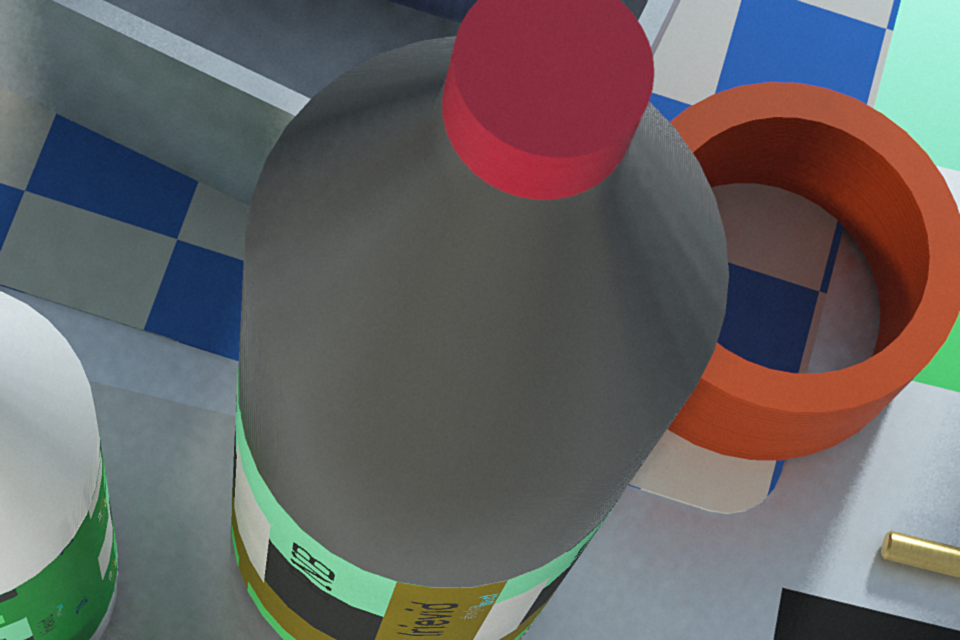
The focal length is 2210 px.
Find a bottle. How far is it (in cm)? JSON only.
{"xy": [463, 326], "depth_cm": 35.9}
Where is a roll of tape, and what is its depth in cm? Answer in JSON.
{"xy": [884, 223], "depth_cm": 64.3}
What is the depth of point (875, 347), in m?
0.654
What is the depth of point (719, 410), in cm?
60.7
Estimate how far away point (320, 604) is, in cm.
50.3
